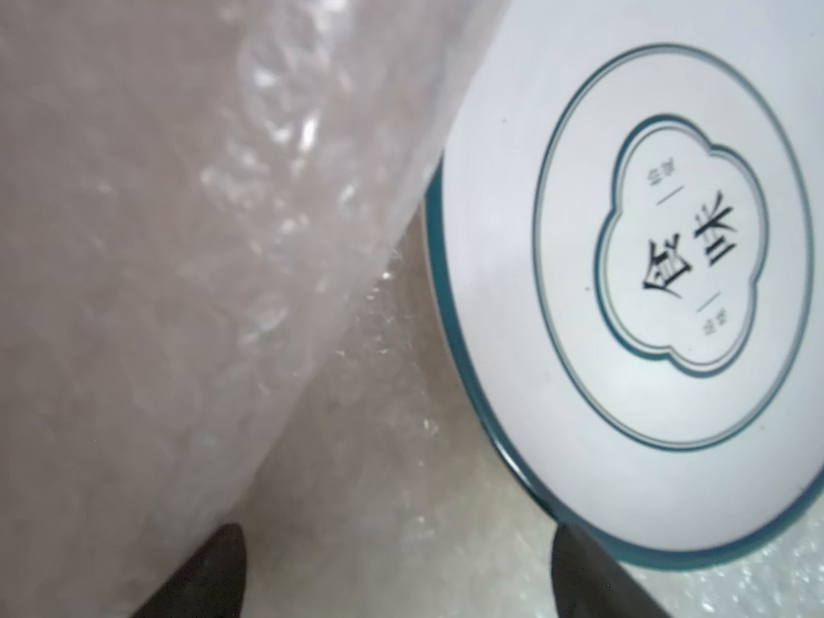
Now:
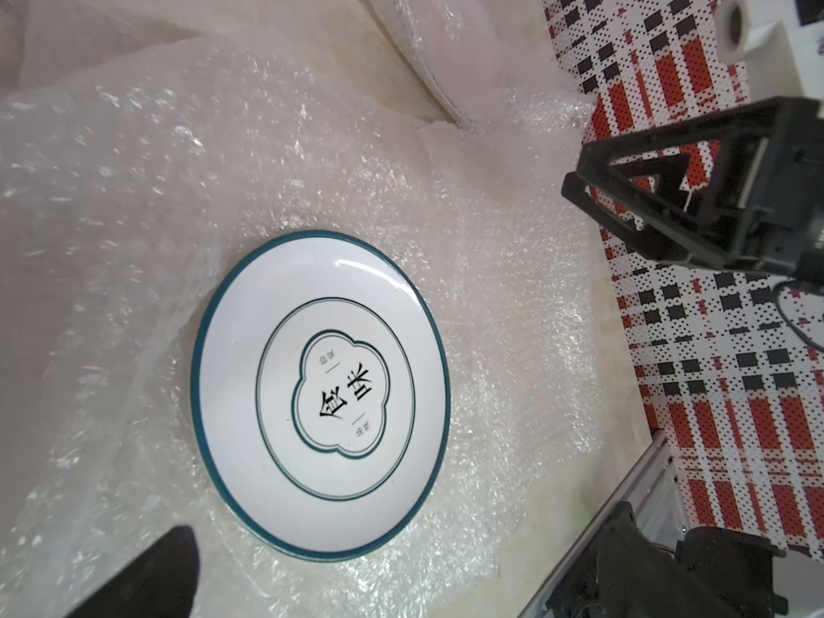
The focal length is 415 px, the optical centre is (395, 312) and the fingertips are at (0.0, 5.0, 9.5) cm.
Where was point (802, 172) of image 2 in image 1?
out of view
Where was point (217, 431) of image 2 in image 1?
[470, 291]
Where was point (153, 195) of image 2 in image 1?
out of view
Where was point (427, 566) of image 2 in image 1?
[799, 574]
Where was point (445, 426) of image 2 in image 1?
out of view
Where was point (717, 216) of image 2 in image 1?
out of view
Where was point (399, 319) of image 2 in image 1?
[800, 105]
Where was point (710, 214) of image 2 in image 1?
out of view
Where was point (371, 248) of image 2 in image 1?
out of view
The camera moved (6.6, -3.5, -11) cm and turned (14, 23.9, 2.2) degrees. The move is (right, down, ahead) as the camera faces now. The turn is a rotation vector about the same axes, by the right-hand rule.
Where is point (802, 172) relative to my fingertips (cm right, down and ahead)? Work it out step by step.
Same point in image 1: out of view, so can't triangulate
Depth ~ 17.8 cm
Right of the camera ~ 17.5 cm
Down from the camera ~ -5.6 cm
Offset = (right, down, depth) - fingertips = (17.5, -5.6, 17.8) - (0.0, 5.0, 9.5) = (17.5, -10.6, 8.3) cm
Between the fingers? no
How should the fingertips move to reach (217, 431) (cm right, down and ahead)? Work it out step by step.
Same point in image 1: (470, 291)
Lens distortion: small
Corrected for the turn = (470, 291) rotated by (-14, -23.9, -2.2) degrees = (294, 396)
Shift in x = 294 - 217 = 77 px
Pixels from centre = 294 - 395 = -101 px
Depth = (focal length * move right - pixels from centre * move ahead) / shift = (415 * 6.6 - (-101) * (-11)) / 77 = (2739 - 1111) / 77 = 1628 / 77 = 21.1 cm
Right of the camera ~ -9.1 cm
Down from the camera ~ 5.7 cm
Offset = (right, down, depth) - fingertips = (-9.1, 5.7, 21.1) - (0.0, 5.0, 9.5) = (-9.1, 0.7, 11.6) cm
Between the fingers? no
